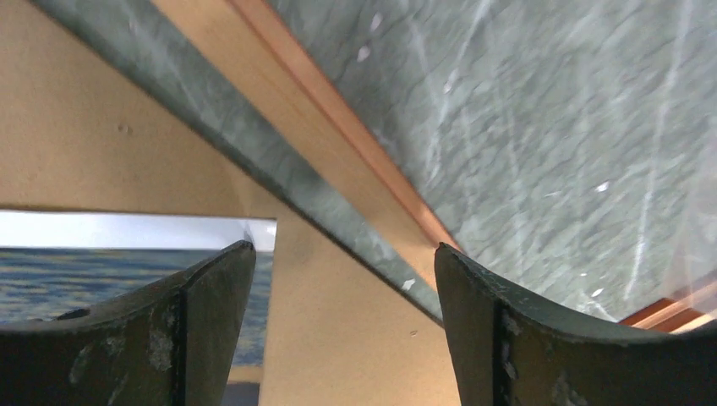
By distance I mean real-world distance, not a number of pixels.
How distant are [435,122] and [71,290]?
0.539 ft

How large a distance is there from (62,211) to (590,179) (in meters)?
0.231

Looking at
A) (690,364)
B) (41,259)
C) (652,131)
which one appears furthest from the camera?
(652,131)

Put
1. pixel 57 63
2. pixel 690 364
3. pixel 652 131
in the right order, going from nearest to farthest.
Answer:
pixel 690 364 → pixel 57 63 → pixel 652 131

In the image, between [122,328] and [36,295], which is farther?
[36,295]

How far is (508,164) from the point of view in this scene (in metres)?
0.165

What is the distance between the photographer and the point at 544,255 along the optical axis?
0.209 meters

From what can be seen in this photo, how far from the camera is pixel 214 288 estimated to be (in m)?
0.107

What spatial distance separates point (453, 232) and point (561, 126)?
68 millimetres

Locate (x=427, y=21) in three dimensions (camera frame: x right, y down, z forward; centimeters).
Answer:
(2.4, -6.2, 12.3)

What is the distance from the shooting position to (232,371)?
20.5cm

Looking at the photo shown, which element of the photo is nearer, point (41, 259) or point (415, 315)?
point (41, 259)

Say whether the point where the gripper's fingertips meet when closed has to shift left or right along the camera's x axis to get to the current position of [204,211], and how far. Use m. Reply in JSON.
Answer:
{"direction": "left", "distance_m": 0.055}

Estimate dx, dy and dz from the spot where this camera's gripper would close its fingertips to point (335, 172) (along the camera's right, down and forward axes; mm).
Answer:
(-3, -30, -9)

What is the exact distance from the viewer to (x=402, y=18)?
0.121 meters

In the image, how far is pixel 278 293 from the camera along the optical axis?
18.0cm

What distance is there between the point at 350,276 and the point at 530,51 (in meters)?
0.126

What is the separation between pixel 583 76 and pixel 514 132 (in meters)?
0.034

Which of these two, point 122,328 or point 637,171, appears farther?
point 637,171

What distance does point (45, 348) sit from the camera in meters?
0.049

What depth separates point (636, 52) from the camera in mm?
146

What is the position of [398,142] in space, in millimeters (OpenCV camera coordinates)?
(16, -25, 147)

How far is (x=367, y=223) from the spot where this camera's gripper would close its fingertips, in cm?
2.3

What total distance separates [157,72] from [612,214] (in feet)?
0.746

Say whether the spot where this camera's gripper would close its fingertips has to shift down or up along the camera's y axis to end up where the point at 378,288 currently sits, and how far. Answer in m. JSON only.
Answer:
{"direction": "down", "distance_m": 0.026}

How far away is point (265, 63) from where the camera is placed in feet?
0.366

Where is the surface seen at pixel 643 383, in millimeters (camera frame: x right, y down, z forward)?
(36, 22, 45)
